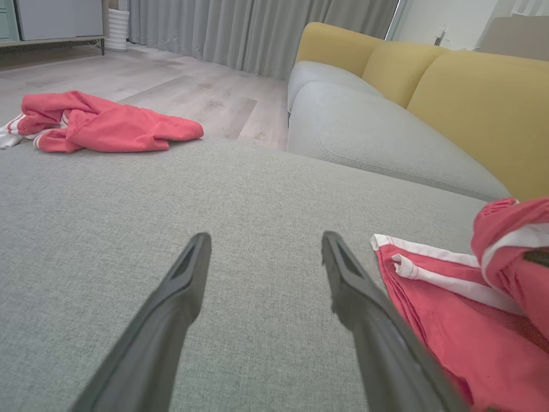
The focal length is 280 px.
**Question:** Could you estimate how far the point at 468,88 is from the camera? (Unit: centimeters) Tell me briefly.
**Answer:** Somewhere near 110.8 cm.

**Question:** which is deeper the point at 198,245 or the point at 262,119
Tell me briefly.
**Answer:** I think the point at 262,119.

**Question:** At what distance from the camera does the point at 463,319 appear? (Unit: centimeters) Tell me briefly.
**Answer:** Approximately 21.4 cm.

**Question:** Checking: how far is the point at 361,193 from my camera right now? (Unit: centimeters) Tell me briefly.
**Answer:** 38.3 cm or so.

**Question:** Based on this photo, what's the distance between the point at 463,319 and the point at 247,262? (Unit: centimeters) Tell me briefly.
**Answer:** 17.6 cm or so.

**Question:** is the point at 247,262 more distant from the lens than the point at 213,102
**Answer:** no

